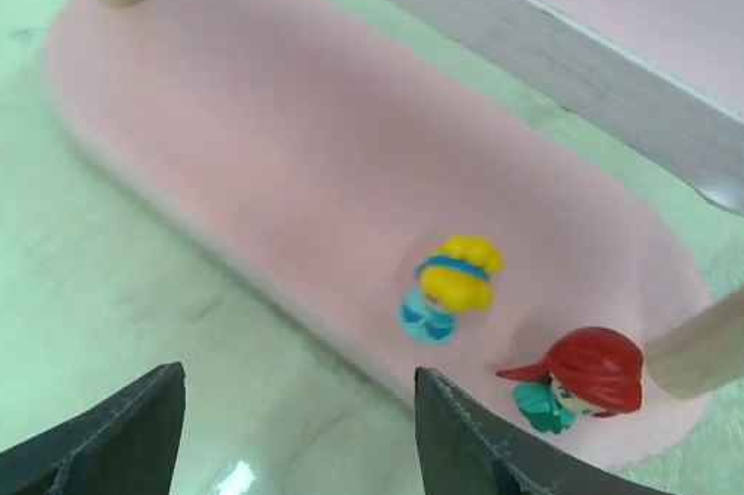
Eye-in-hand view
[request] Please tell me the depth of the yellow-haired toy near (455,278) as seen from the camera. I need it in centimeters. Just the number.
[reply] 21.2
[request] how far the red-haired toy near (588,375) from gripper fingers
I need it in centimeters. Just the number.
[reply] 11.2
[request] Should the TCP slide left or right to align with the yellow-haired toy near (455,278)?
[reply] right
